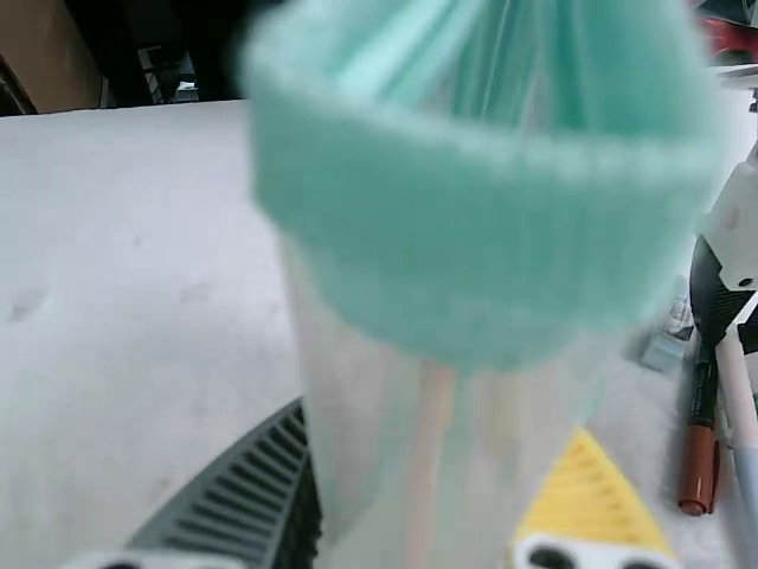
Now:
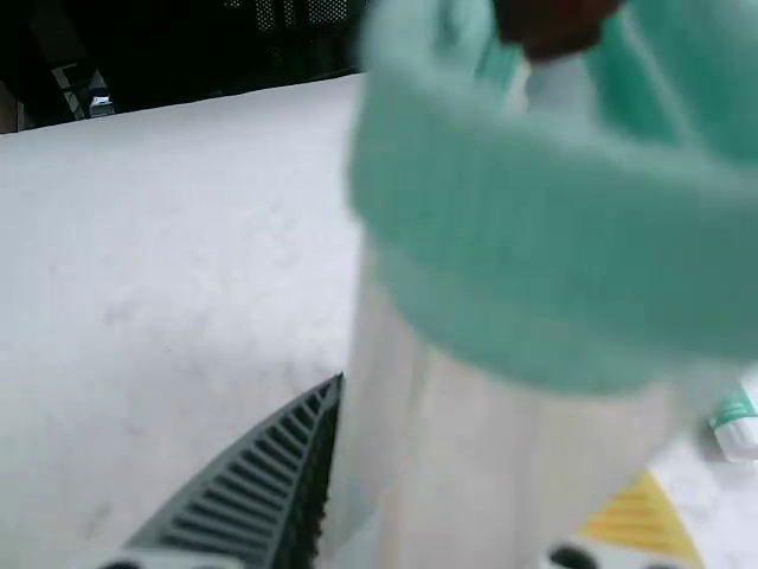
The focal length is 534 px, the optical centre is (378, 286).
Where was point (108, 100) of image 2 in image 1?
[193, 86]
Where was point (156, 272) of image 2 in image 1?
[231, 258]
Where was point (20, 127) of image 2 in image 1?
[103, 103]
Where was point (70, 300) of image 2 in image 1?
[149, 276]
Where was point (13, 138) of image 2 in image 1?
[108, 114]
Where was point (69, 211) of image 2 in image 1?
[155, 191]
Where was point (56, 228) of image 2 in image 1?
[141, 205]
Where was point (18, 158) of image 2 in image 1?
[111, 134]
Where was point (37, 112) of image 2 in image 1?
[119, 90]
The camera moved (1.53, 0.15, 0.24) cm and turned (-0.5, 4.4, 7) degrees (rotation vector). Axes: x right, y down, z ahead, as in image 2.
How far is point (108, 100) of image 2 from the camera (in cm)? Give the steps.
Match in image 1: (193, 86)
Lens distortion: small
Without the rotation = (193, 86) rotated by (0.5, -4.4, -7) degrees = (121, 102)
Disparity in x = 121 − 108 = 13 px
Pixels from centre = 121 − 378 = -257 px
Depth = (focal length × move right − pixels from centre × move ahead) ÷ disparity = (534 × 1.53 − (-257) × 0.24) ÷ 13 = (817.02 − (-61.68)) ÷ 13 = 878.7 ÷ 13 = 67.6 cm
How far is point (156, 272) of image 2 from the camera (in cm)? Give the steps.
Match in image 1: (231, 258)
Lens distortion: small
Without the rotation = (231, 258) rotated by (0.5, -4.4, -7) degrees = (183, 274)
Disparity in x = 183 − 156 = 27 px
Pixels from centre = 183 − 378 = -195 px
Depth = (focal length × move right − pixels from centre × move ahead) ÷ disparity = (534 × 1.53 − (-195) × 0.24) ÷ 27 = (817.02 − (-46.8)) ÷ 27 = 863.82 ÷ 27 = 32.0 cm
